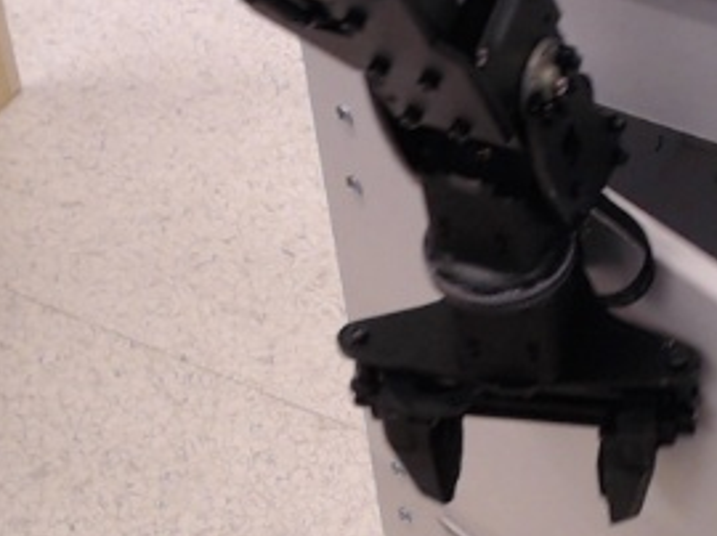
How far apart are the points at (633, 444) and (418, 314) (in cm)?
7.2
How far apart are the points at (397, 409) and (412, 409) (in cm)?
0.5
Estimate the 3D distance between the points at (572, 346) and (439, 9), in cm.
15.5
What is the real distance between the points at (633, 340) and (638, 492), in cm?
5.0
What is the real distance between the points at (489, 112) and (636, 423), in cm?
13.7
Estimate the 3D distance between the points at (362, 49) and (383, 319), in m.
0.144
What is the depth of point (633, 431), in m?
0.451
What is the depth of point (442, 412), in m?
0.490
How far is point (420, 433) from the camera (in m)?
0.470
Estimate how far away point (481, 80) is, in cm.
33.4
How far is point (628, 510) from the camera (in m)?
0.485
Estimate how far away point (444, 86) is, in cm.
33.6
